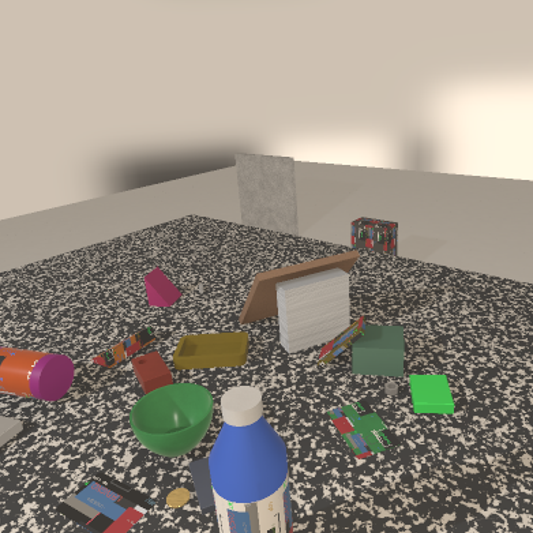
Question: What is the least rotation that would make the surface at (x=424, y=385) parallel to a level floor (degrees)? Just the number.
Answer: 0

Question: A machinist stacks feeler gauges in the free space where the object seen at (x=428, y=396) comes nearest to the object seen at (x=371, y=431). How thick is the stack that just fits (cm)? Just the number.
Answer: 4.2

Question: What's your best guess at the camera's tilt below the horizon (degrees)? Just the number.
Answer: 22

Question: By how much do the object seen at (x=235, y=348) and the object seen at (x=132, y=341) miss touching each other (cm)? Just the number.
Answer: 5.8

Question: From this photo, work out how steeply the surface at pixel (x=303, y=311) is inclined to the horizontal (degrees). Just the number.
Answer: 90

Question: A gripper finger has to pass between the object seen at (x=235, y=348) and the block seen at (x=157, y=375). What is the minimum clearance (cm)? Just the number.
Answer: 1.5

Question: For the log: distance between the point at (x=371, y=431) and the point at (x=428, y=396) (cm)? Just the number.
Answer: 8.7

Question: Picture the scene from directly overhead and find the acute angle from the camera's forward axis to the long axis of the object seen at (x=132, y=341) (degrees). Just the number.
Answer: 36

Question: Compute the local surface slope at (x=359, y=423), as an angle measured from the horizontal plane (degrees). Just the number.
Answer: 0

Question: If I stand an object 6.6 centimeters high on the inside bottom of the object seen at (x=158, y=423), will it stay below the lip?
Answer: No

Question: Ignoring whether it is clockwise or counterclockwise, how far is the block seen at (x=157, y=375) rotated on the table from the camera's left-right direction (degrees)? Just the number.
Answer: 62

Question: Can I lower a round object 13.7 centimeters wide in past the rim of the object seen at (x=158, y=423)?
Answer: No

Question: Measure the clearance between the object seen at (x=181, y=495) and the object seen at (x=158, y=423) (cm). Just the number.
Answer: 3.8

